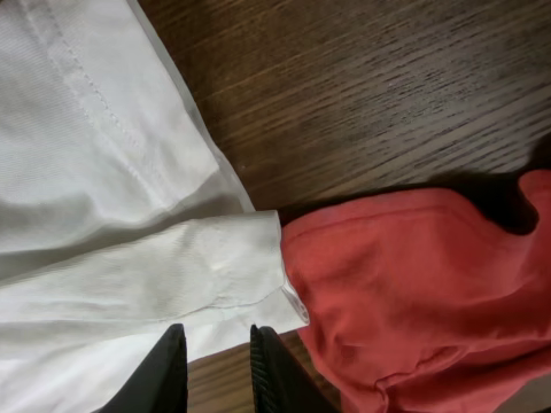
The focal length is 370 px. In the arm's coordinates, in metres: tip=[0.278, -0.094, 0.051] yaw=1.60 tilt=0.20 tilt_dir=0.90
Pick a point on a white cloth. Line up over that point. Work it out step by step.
White cloth: pixel (51, 182)
Where the gripper would land: (210, 250)
Offset right in the picture ≈ -0.048 m
Offset up in the picture ≈ 0.023 m
Picture right, in the arm's axes = (cos(yaw), sin(yaw)) = (cos(1.60), sin(1.60)) = (-0.029, 1.000)
Picture up, in the arm's axes = (-sin(yaw), cos(yaw)) = (-1.000, -0.029)
Move = offset right × picture right + offset up × picture up = -0.048 × (-0.029, 1.000) + 0.023 × (-1.000, -0.029) = (-0.022, -0.049) m
Goal = tip + move = (0.278, -0.094) + (-0.022, -0.049) = (0.256, -0.143) m
Length of the move = √((-0.022)² + (-0.049)²) = 0.054 m
Lined up to begin with (within 0.02 m)? 0.054 ≥ 0.02, so no
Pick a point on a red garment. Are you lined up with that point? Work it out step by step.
Red garment: pixel (451, 302)
Where the gripper would land: (210, 250)
Offset right in the picture ≈ 0.124 m
Offset up in the picture ≈ -0.061 m
Picture right, in the arm's axes = (cos(yaw), sin(yaw)) = (cos(1.60), sin(1.60)) = (-0.029, 1.000)
Picture up, in the arm's axes = (-sin(yaw), cos(yaw)) = (-1.000, -0.029)
Move = offset right × picture right + offset up × picture up = 0.124 × (-0.029, 1.000) + (-0.061) × (-1.000, -0.029) = (0.057, 0.126) m
Goal = tip + move = (0.278, -0.094) + (0.057, 0.126) = (0.335, 0.032) m
Length of the move = √(0.057² + 0.126²) = 0.138 m
Lined up (within 0.02 m)? 0.138 ≥ 0.02, so no
